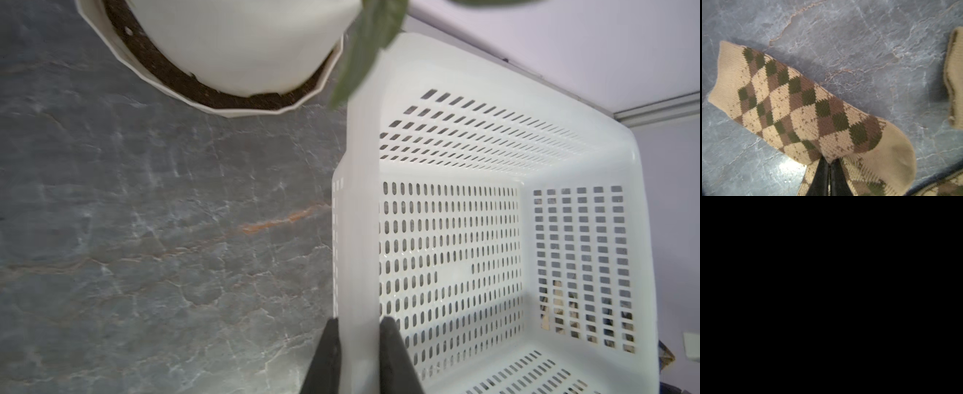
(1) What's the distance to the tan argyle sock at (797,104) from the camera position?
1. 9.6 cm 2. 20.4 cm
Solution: 1. 9.6 cm
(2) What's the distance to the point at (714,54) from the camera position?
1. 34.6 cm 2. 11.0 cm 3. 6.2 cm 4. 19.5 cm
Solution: 2. 11.0 cm
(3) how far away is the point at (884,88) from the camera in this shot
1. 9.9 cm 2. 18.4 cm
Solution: 1. 9.9 cm
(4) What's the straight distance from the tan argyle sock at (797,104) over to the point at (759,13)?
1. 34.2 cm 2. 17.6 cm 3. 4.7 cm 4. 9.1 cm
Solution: 4. 9.1 cm
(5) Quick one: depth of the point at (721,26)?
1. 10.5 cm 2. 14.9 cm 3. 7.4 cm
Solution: 1. 10.5 cm
